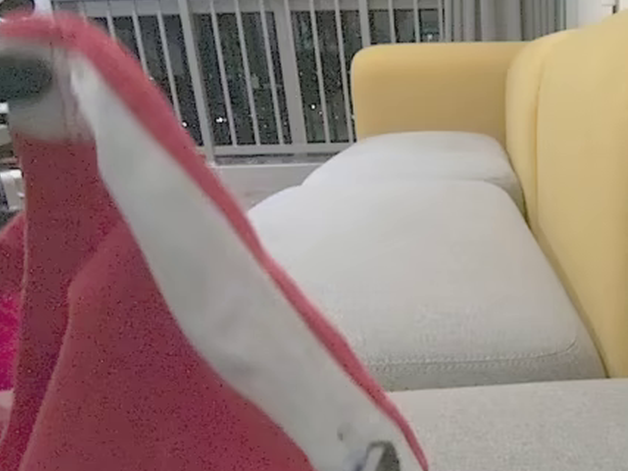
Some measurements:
Query: Camera-wise, the surface at x=458, y=192 or the surface at x=328, y=62, which is closer?
Result: The surface at x=458, y=192.
Query: please estimate depth for the surface at x=172, y=3
Measure in feet.
Result: 14 feet.
Query: What's the depth of the surface at x=486, y=250 in this frame (feet)?
Result: 3 feet.
